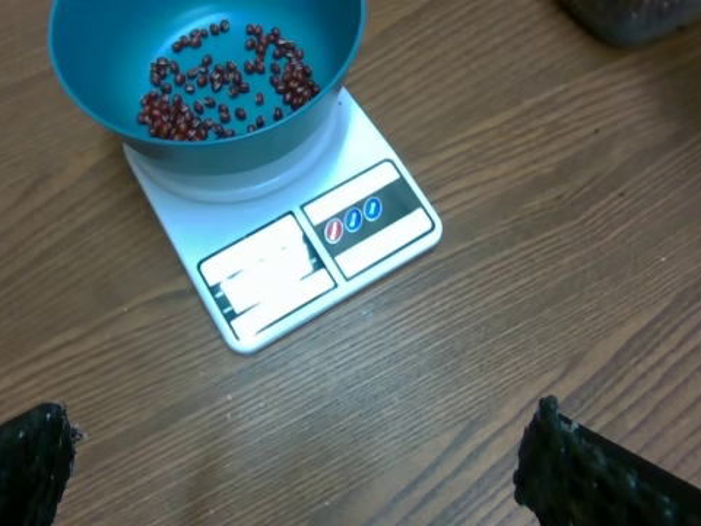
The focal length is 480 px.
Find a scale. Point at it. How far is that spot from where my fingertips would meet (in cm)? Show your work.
Where the fingertips would meet: at (299, 432), depth ≈ 9.5 cm
Scale: at (291, 231), depth ≈ 29.3 cm
Ahead = object depth − fingertip depth = 29.3 − 9.5 = 19.8 cm
Right of the fingertips ≈ -0.7 cm
Down from the fingertips ≈ -5.4 cm
Distance = √(ahead² + right² + down²) = √(19.8² + (-0.7)² + (-5.4)²) = 20.5 cm
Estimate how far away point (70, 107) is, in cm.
35.6
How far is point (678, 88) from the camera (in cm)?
34.5
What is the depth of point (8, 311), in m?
0.302
